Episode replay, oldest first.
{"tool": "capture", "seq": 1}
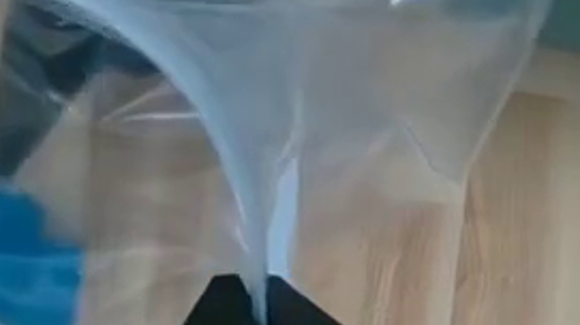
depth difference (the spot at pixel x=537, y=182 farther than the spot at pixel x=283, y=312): 22.7 cm.
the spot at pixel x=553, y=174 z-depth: 31.7 cm.
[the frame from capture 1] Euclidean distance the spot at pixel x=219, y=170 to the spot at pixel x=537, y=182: 13.7 cm.
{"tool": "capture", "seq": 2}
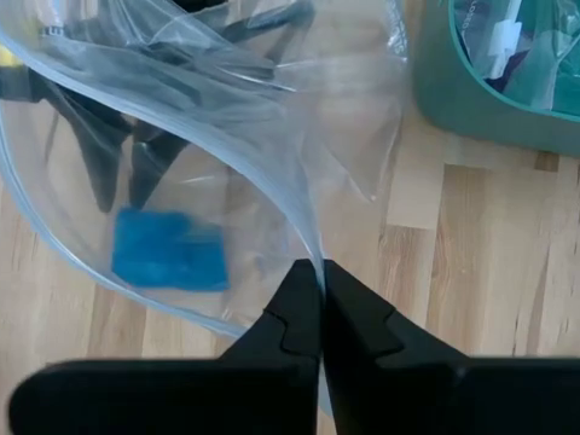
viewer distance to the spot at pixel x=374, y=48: 31.2 cm.
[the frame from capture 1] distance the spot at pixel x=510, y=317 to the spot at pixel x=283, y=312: 24.4 cm.
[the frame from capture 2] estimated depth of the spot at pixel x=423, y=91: 28.5 cm.
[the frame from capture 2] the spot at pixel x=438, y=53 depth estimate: 22.9 cm.
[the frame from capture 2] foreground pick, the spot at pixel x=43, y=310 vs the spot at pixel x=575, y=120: The spot at pixel x=575, y=120.
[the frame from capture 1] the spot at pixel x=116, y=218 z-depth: 30.0 cm.
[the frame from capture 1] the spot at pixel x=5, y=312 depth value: 27.8 cm.
